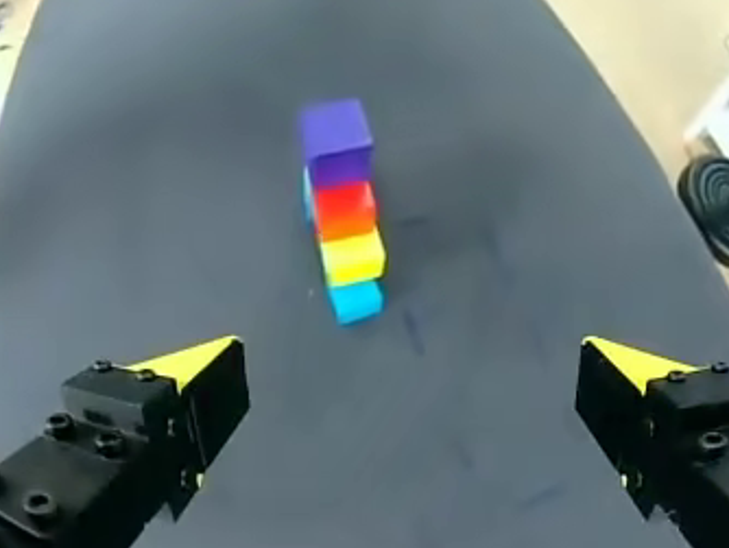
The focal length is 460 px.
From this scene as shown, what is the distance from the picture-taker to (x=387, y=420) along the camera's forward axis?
304 millimetres

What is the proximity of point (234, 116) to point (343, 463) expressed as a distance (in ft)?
0.991

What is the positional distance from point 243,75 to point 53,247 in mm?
245

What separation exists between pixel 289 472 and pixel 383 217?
204 millimetres

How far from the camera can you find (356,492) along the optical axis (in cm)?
28.5

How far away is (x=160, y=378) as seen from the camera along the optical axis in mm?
87

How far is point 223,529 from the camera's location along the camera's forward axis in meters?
0.270

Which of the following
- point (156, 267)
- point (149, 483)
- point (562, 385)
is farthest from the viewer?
point (156, 267)

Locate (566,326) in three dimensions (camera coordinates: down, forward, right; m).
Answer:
(0.045, 0.329, 0.152)

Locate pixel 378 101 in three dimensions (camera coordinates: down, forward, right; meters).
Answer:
(-0.158, 0.404, 0.011)

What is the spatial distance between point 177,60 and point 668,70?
1.945m

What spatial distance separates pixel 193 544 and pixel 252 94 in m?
0.380

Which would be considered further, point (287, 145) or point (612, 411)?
point (287, 145)

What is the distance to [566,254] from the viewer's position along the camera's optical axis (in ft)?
1.154

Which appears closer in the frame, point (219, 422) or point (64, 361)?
point (219, 422)

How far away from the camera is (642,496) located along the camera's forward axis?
7.1 centimetres

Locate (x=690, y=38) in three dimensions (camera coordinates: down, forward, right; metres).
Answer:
(-1.098, 1.617, 1.587)

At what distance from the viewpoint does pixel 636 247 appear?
13.96 inches

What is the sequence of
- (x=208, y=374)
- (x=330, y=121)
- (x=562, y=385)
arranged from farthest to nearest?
(x=562, y=385) > (x=330, y=121) > (x=208, y=374)

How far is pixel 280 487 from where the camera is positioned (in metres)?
0.284

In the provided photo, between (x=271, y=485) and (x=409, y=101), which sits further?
(x=409, y=101)

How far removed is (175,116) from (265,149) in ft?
0.330

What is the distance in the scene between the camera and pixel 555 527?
0.273 m
